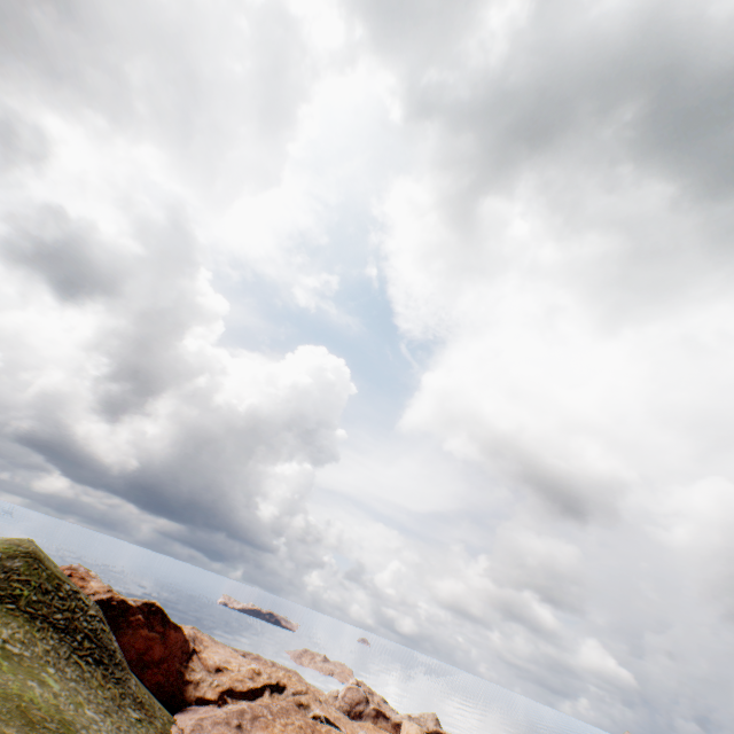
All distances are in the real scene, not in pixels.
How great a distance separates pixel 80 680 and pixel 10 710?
13.3 m

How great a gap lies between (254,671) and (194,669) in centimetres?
1262

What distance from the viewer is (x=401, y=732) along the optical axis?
7412 cm

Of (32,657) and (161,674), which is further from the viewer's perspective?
(161,674)

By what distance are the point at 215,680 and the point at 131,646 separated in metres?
18.5

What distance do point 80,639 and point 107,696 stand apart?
5421 millimetres

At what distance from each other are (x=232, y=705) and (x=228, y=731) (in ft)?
64.8

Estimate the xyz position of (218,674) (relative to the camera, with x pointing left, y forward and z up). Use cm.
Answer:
(2481, 6131, -5145)

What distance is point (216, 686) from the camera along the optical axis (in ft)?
181

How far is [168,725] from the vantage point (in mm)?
36125

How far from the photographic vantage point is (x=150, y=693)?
41031 mm

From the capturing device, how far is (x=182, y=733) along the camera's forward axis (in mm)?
34812

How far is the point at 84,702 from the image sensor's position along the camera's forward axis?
27109 millimetres

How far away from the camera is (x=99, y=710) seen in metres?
27.9

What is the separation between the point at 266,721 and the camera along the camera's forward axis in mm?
45094

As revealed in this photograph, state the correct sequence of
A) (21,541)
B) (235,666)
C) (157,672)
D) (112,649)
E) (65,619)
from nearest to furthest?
1. (65,619)
2. (112,649)
3. (21,541)
4. (157,672)
5. (235,666)

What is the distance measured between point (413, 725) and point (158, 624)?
58.3 metres

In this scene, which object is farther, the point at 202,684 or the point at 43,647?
the point at 202,684

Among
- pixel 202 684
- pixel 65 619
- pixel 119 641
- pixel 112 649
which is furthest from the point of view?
pixel 202 684

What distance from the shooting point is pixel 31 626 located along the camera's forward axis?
2973 cm

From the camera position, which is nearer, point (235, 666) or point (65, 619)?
point (65, 619)

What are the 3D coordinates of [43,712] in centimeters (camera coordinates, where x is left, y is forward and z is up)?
(1890, 2141, -2017)

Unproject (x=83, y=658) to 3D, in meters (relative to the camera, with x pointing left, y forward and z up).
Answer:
(24.42, 31.58, -25.11)
